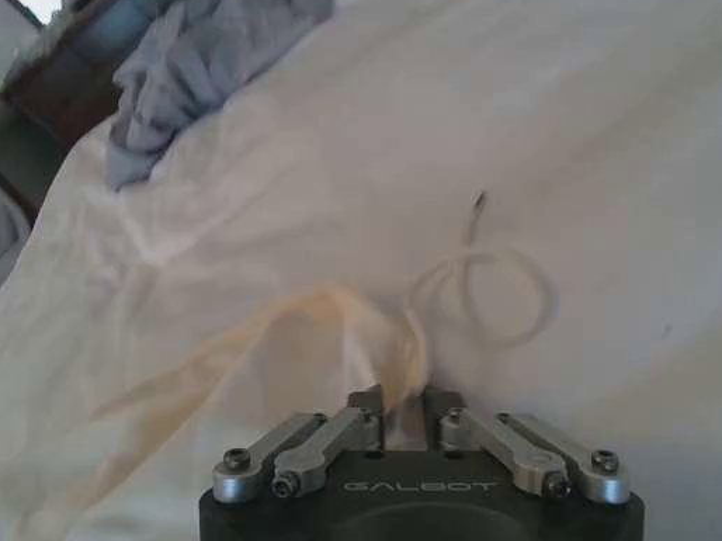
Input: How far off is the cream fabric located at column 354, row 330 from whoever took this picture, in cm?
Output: 25.6 centimeters
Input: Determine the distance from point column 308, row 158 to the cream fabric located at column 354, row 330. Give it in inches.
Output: 9.3 inches
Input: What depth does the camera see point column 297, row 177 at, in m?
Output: 0.446 meters
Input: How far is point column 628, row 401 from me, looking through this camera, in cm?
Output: 19.1 centimeters
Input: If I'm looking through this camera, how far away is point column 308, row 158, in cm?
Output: 45.5 centimeters
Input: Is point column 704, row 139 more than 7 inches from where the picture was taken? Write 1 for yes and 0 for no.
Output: 1
